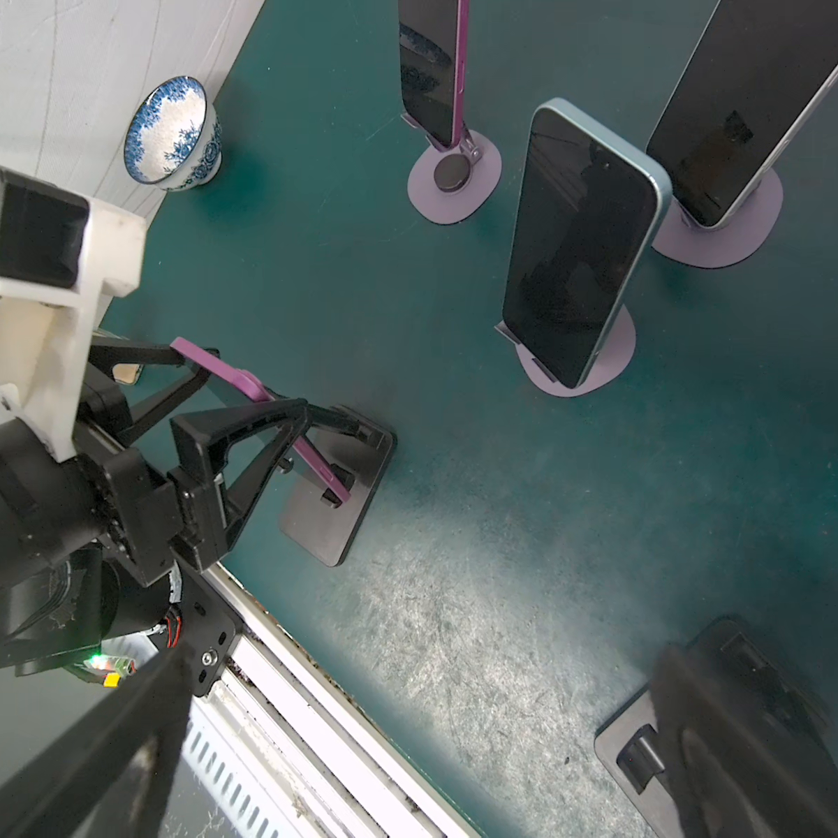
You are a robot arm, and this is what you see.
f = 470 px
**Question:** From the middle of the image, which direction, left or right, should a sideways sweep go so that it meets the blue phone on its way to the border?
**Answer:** right

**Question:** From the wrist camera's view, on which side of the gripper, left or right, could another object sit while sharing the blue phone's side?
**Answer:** right

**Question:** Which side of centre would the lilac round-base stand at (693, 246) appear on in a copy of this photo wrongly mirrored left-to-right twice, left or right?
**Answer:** right

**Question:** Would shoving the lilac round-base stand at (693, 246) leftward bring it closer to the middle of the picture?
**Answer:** yes

